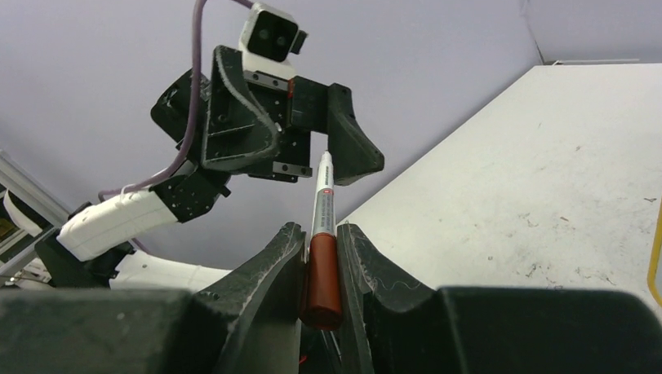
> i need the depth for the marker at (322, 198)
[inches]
7.0 in
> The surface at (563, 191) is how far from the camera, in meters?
0.518 m
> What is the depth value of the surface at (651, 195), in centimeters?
43.2 cm
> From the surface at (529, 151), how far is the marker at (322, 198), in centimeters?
58.0 cm
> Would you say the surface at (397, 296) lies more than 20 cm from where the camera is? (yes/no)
no
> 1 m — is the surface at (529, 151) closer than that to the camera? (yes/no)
yes
